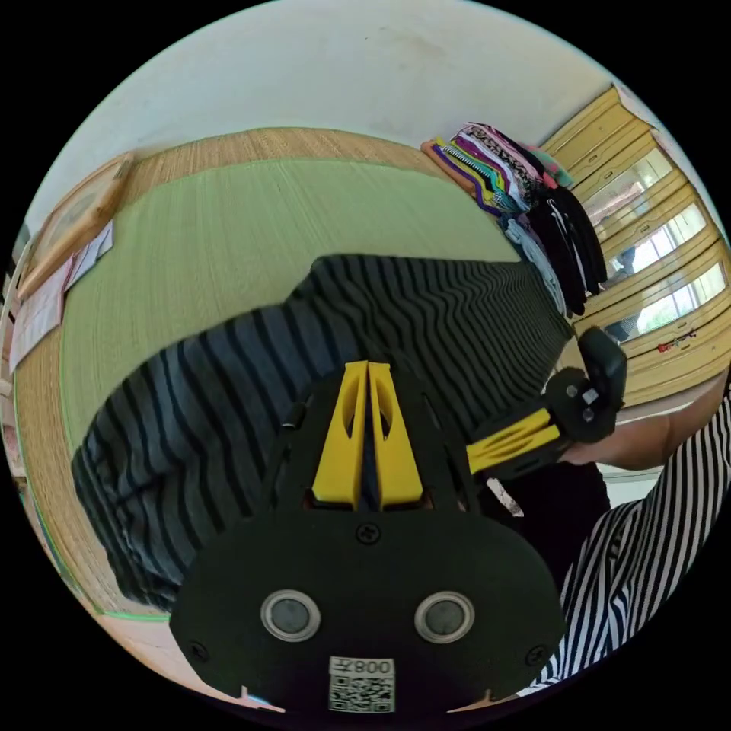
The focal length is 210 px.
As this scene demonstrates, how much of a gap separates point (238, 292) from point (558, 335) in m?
0.83

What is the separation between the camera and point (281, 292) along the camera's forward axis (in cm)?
26.6

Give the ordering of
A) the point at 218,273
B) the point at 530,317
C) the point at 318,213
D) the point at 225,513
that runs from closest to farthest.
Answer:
1. the point at 225,513
2. the point at 218,273
3. the point at 318,213
4. the point at 530,317

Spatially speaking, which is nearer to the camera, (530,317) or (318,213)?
(318,213)

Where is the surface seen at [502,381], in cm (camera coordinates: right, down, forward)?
(23.4, 1.3, 33.3)

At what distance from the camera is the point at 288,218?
299 millimetres

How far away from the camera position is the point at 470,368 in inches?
12.47

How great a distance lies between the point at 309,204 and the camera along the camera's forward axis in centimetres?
32.4

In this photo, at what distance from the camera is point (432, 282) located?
0.33 m

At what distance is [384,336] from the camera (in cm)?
27.0

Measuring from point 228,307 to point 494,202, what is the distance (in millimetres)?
1005

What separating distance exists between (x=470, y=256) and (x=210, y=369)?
1.951ft

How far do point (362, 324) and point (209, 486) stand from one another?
0.767ft

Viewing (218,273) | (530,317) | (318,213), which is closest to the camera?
(218,273)

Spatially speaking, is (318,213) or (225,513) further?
(318,213)

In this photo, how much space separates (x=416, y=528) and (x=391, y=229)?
0.48 m

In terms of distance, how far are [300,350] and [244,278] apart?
0.16 m

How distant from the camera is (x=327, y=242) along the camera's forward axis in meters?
0.32

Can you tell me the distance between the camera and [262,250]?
0.27 meters

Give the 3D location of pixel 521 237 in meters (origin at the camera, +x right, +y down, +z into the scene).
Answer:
(0.583, -0.517, 0.588)

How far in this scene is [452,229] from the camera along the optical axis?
482 millimetres

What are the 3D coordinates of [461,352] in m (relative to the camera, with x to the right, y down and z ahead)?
(0.148, -0.033, 0.321)
